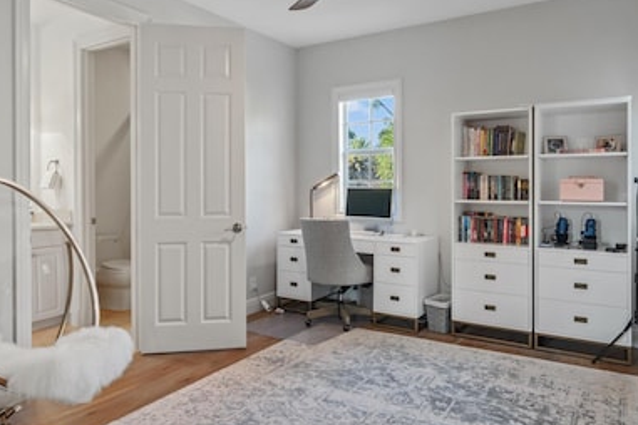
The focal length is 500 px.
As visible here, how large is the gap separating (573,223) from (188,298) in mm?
2928

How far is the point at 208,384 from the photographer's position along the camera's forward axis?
10.0 ft

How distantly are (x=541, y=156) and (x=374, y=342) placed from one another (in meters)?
1.84

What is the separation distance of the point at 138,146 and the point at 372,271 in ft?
7.00

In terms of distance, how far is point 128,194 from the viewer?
196 inches

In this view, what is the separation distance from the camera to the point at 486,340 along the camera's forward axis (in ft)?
12.6

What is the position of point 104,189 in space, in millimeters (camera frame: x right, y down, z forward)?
(-2008, -221, 4742)

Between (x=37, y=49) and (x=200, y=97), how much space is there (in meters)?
2.06

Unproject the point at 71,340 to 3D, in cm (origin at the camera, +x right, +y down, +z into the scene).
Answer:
(-107, 55, 223)

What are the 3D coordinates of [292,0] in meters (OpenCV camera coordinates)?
(-0.21, -1.67, 3.87)

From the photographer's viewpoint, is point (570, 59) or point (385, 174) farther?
point (385, 174)

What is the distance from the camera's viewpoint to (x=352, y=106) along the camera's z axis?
194 inches

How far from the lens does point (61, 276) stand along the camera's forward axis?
4357mm

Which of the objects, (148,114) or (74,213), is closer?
(148,114)

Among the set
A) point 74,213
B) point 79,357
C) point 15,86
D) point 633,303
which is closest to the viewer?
point 79,357

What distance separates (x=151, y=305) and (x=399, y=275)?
6.27 ft

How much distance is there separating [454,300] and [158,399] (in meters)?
2.27

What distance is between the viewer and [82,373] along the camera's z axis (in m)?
1.98

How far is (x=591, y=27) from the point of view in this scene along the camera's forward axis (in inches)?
144

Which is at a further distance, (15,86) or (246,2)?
(246,2)

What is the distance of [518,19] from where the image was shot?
397 centimetres

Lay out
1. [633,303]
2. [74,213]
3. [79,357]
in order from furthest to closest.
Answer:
1. [74,213]
2. [633,303]
3. [79,357]

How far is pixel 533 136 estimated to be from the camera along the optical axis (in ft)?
11.9
